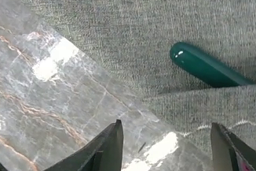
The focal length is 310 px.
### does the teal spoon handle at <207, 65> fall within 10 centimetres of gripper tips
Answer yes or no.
Yes.

